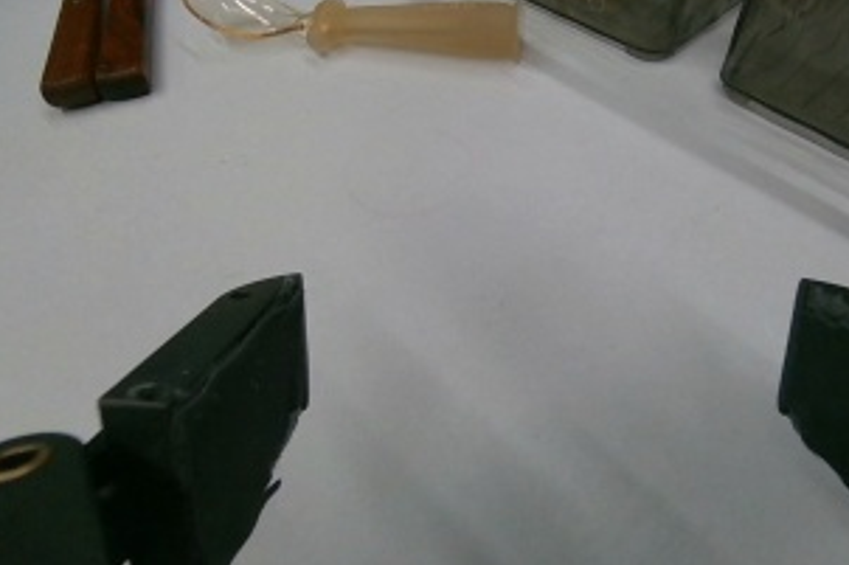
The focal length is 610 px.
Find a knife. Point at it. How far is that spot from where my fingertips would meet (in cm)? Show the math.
Where the fingertips would meet: pixel (531, 297), depth: about 11.2 cm
Knife: pixel (68, 80), depth: about 20.4 cm
Ahead = object depth - fingertip depth = 20.4 - 11.2 = 9.2 cm
Right of the fingertips: about -14.8 cm
Down from the fingertips: about -6.7 cm
Distance = sqrt(ahead^2 + right^2 + down^2) = sqrt(9.2^2 + (-14.8)^2 + (-6.7)^2) = 18.7 cm
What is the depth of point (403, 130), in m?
0.197
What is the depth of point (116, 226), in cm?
17.5
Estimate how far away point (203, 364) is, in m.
0.067
